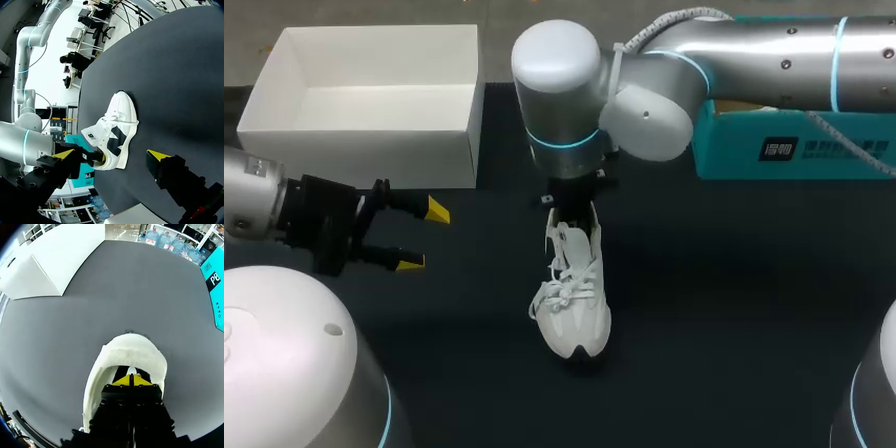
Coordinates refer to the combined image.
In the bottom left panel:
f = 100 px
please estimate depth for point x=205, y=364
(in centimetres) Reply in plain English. Roughly 14.0 cm.
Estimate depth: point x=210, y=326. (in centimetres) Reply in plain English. 15.6 cm from the camera.
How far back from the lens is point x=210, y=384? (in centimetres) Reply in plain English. Approximately 12.5 cm.
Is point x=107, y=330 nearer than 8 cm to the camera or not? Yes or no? no
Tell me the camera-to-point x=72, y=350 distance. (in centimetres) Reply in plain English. It's 17.3 cm away.
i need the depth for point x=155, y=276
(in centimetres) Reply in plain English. 19.3 cm, roughly.
